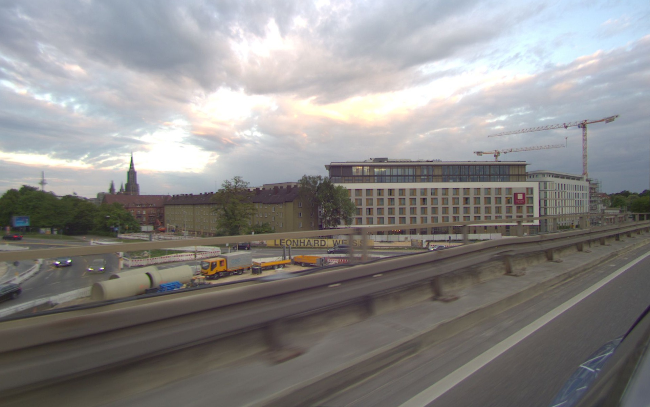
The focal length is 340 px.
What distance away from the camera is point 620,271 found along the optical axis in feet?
24.0

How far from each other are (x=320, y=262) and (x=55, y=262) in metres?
43.8

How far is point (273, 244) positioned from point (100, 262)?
3473 cm

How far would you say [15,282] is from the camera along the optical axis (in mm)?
40033

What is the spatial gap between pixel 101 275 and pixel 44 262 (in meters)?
18.6

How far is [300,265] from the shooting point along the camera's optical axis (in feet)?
178

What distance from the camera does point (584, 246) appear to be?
936cm

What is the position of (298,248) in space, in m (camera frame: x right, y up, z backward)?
(-4.97, -10.36, -75.05)

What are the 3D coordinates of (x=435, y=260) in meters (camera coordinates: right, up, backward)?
(19.83, -10.14, -57.84)

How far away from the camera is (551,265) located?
705 cm

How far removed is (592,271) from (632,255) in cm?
391

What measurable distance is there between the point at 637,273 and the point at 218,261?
43275 millimetres

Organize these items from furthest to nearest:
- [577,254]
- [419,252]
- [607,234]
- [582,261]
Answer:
[419,252] > [607,234] > [577,254] > [582,261]

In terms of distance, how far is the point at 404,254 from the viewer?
65730 millimetres

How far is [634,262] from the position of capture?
337 inches

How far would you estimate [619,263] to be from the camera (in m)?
8.50

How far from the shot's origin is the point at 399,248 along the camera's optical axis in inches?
2965

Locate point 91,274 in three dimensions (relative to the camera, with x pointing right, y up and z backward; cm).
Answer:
(-3189, -998, -4681)

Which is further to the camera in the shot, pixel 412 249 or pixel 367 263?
pixel 412 249

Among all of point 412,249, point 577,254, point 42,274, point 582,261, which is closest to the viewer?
point 582,261

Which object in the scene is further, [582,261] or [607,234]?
[607,234]

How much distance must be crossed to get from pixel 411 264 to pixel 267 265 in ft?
75.5
